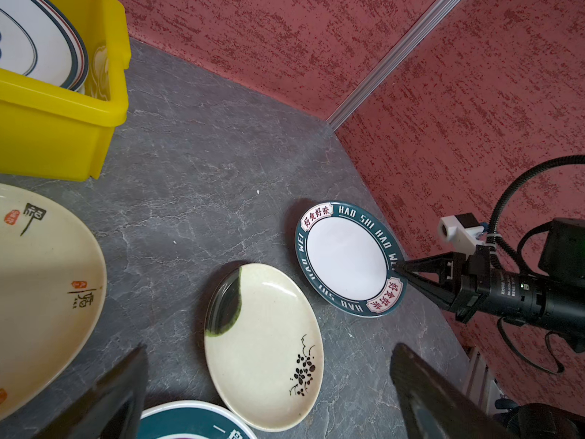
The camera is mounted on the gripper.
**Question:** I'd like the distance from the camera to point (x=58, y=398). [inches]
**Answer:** 5.9 in.

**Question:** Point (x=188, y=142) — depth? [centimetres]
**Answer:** 34.7 cm.

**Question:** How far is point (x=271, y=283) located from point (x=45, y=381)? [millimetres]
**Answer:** 213 mm.

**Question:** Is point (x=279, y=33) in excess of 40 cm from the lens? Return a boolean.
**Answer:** True

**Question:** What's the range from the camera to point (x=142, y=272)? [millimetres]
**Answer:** 221 mm.

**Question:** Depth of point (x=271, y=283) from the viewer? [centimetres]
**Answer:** 31.0 cm.

